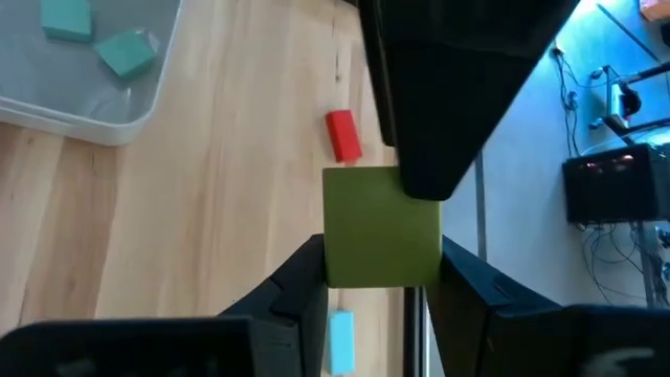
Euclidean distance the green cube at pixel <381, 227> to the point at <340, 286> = 1.8 cm.
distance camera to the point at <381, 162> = 45.1 cm.
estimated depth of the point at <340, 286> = 8.7 cm.
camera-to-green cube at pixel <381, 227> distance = 8.7 cm.
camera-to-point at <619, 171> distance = 224.8 cm.
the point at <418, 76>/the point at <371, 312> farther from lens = The point at <371, 312>.
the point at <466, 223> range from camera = 185.4 cm.
